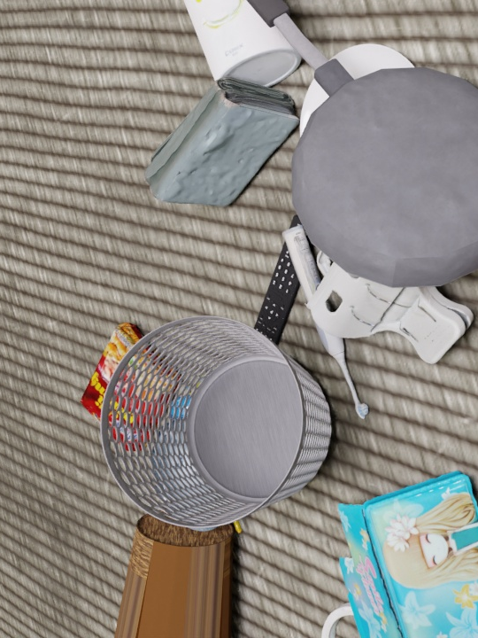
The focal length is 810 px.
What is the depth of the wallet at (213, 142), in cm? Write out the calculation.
Edges: (271, 87), (172, 203)
Actual size parallel to the image plane ≈ 13.8 cm
Size in pixels = √((271 − 172)² + (203 − 87)²) = 153 px
Depth = focal length × actual size / size in pixels = 810 × 13.8 / 153 = 73.1 cm
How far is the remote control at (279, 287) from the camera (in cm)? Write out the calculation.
Edges: (286, 243), (255, 329)
Actual size parallel to the image plane ≈ 8.7 cm
Size in pixels = √((286 − 255)² + (329 − 243)²) = 91 px
Depth = focal length × actual size / size in pixels = 810 × 8.7 / 91 = 77.4 cm
